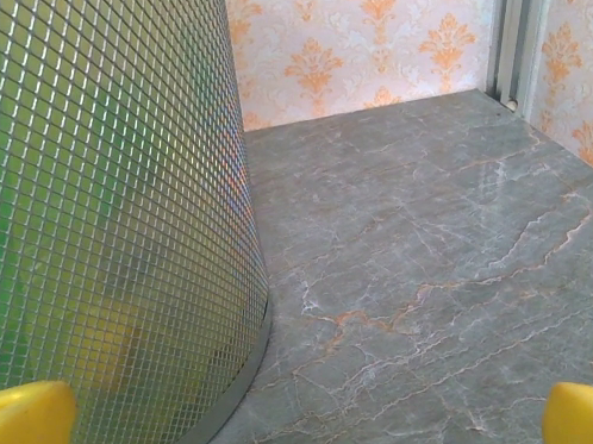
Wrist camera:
3D distance between pixel [238, 158] and pixel [11, 156] = 93 millimeters
3D distance between pixel [524, 17] and pixel [86, 435] = 495 millimeters
3D distance between pixel [187, 94] and pixel [83, 279] = 61 millimeters
depth of pixel [11, 156] = 100 millimeters
distance camera to pixel [238, 158] = 184 millimeters
pixel [187, 94] depth from viewpoint = 141 millimeters
farther target (pixel [86, 435], pixel [83, 279]) = pixel [86, 435]
